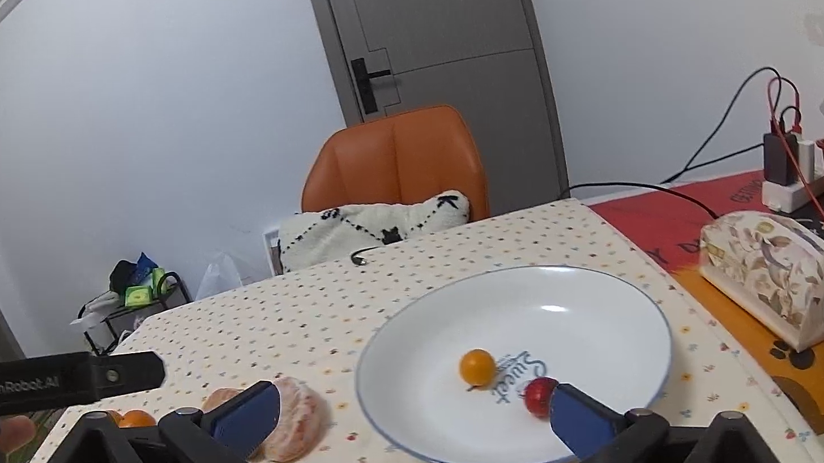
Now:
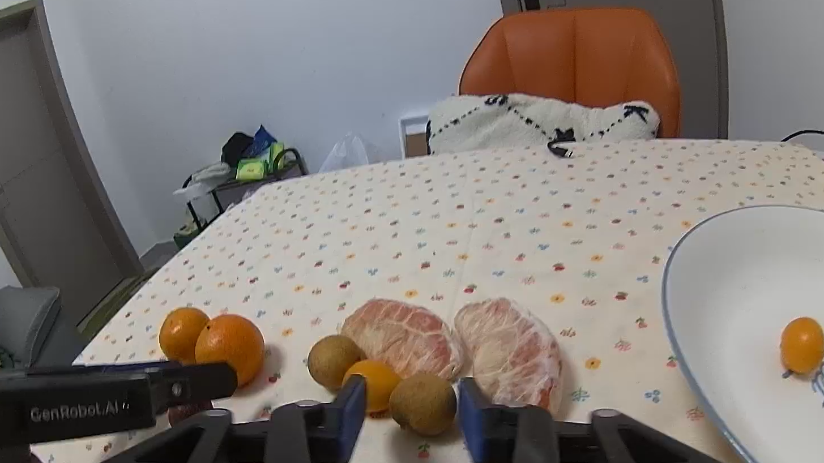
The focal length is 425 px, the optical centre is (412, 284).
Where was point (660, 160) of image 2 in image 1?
[434, 250]
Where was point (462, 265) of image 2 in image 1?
[275, 361]
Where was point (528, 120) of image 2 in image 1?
[358, 227]
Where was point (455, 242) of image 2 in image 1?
[273, 346]
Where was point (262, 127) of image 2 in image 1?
[143, 254]
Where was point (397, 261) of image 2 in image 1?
[237, 365]
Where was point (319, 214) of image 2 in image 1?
[188, 337]
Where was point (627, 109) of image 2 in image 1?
[440, 200]
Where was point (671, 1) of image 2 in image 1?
[498, 77]
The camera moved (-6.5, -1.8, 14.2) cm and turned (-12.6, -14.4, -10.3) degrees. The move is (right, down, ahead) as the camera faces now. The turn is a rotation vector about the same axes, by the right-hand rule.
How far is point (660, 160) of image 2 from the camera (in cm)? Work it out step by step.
In image 1: (434, 250)
Lens distortion: too large to triangulate
Depth by eye ≈ 34.3 cm
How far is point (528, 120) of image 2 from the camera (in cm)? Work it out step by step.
In image 1: (358, 227)
Lens distortion: too large to triangulate
Depth by eye ≈ 72.1 cm
